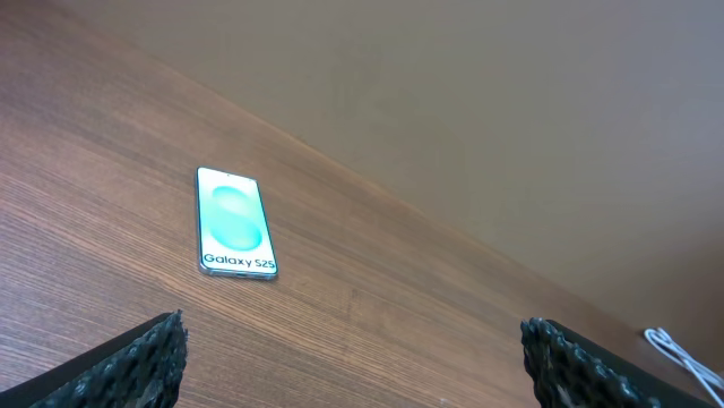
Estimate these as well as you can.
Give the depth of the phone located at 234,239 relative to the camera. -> That's 34.0 centimeters.
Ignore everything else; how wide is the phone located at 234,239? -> It's about 6.8 centimeters across.
